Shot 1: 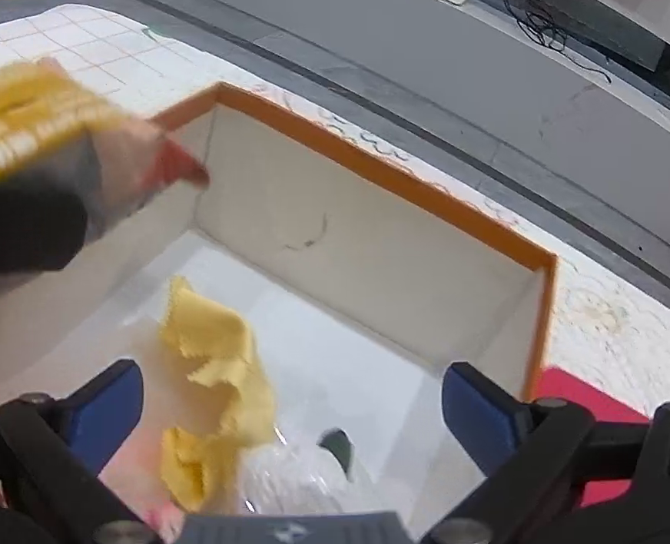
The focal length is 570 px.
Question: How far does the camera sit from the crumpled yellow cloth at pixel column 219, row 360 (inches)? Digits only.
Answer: 10.2

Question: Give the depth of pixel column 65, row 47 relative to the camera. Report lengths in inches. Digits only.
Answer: 20.1

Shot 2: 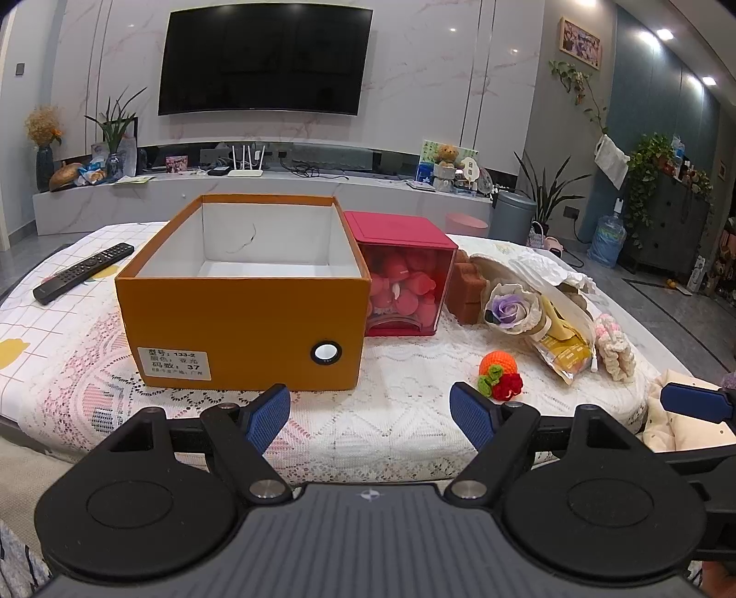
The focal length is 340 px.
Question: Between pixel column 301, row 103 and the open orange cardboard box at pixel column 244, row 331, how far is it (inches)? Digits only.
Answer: 72.1

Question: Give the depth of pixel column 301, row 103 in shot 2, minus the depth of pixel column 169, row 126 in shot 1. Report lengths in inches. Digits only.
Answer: 54.0

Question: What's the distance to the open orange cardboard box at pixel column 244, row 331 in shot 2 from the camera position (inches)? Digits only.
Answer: 10.6

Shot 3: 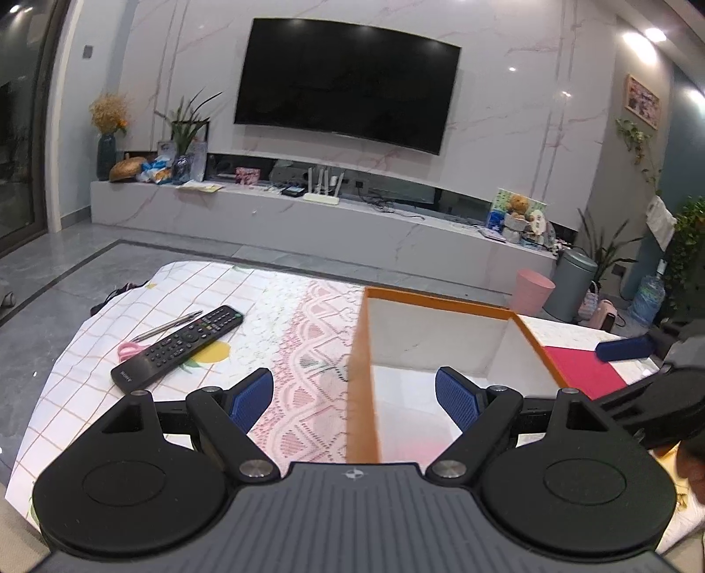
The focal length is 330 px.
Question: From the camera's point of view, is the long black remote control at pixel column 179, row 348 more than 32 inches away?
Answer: No

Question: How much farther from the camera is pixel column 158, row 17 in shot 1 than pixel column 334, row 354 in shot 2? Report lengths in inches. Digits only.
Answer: 50.6

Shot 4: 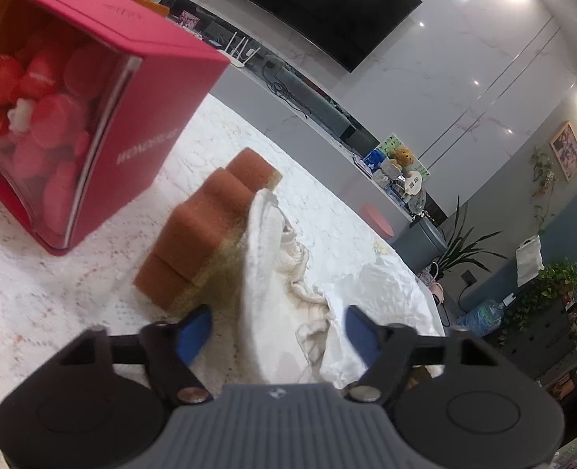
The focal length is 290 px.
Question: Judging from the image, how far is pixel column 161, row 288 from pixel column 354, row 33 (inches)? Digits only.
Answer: 69.2

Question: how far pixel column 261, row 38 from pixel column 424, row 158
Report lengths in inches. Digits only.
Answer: 51.2

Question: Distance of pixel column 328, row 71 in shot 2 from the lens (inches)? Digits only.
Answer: 62.1

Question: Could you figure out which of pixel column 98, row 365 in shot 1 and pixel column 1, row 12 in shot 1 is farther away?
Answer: pixel column 1, row 12 in shot 1

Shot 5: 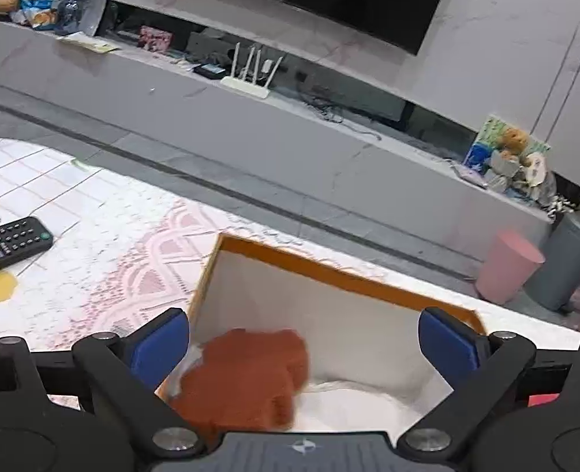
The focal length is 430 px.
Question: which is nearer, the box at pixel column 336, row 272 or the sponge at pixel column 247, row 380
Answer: sponge

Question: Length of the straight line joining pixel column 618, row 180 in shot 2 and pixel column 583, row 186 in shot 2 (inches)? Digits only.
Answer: 12.8

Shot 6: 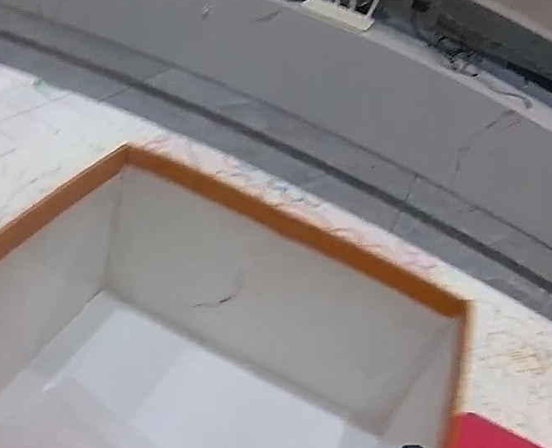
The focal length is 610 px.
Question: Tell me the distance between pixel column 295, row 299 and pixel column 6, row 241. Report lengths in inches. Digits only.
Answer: 6.6

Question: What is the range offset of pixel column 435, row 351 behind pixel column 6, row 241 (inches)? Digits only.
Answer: 3.0

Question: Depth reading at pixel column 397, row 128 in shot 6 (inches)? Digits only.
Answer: 67.0

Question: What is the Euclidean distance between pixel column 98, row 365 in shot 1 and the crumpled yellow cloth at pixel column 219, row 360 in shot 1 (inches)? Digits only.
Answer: 3.1

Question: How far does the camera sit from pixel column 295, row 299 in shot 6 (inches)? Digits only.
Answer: 14.1

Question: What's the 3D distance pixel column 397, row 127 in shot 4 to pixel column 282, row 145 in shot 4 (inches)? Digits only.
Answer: 29.6

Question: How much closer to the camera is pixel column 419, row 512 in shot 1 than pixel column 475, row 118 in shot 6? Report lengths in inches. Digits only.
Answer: 52.2

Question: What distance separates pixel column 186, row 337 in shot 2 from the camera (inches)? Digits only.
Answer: 10.3

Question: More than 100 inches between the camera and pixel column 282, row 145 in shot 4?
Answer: No

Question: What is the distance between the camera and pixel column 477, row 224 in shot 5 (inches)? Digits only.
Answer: 68.9

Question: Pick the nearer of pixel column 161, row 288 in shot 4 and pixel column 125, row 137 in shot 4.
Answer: pixel column 125, row 137 in shot 4

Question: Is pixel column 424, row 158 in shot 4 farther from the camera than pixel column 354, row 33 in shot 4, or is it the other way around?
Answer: pixel column 424, row 158 in shot 4

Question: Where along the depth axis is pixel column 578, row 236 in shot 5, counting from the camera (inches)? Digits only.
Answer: 60.0

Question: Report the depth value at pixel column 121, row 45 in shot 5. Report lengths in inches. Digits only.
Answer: 67.5

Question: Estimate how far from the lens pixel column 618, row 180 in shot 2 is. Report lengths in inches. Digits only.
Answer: 82.4

